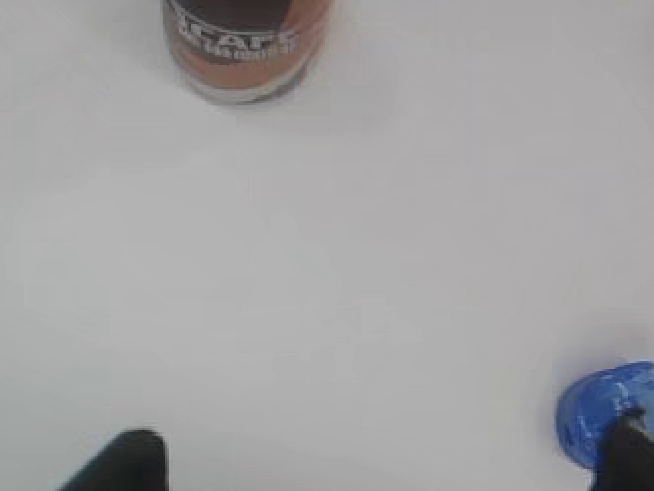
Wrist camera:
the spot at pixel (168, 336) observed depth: 33.8 cm.
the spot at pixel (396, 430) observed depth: 34.0 cm.
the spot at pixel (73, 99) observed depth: 35.1 cm.
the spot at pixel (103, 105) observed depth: 35.1 cm.
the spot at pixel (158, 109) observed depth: 35.3 cm.
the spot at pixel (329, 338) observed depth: 34.4 cm.
